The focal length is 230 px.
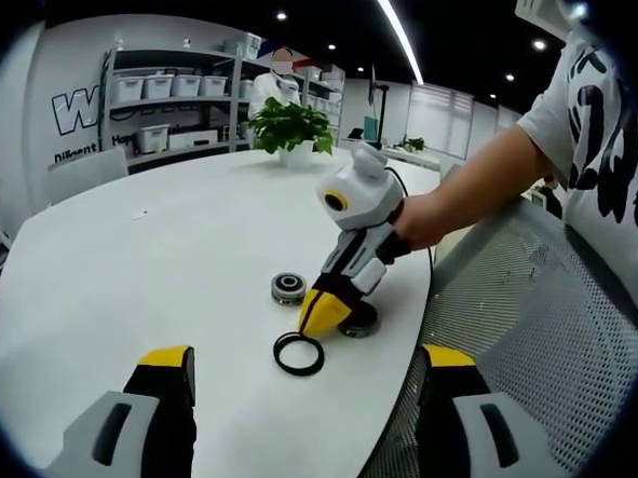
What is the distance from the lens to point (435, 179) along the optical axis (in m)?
1.255

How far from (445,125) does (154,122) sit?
221.39 inches

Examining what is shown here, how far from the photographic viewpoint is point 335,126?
14.845ft

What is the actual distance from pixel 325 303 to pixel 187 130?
3.030 meters

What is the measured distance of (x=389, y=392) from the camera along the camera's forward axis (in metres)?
0.166

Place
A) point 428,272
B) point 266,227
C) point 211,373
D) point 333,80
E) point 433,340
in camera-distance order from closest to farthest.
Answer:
point 211,373 → point 433,340 → point 428,272 → point 266,227 → point 333,80

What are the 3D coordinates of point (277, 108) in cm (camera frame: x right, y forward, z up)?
(-16.8, 83.2, 54.6)

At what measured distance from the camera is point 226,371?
16.6cm

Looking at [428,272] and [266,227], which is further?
[266,227]

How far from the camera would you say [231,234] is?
1.262ft

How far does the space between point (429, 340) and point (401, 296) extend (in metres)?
0.074

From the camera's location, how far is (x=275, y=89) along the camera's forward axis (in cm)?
143.3

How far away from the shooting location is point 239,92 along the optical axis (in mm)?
2239

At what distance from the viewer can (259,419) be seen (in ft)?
0.437

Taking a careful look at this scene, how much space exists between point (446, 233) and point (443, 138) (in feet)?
18.360

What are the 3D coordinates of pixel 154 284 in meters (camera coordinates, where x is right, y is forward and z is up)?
(-0.218, 0.243, -0.059)

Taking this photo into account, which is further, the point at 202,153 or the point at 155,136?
the point at 202,153

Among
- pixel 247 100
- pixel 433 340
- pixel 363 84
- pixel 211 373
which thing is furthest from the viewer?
pixel 363 84

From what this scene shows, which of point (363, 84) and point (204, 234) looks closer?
point (204, 234)

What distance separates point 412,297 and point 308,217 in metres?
0.279

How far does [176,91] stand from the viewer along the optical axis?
59.62 inches

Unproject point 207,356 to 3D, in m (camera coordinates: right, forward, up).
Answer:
(-0.104, 0.176, -0.110)

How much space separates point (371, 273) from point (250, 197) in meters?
0.444
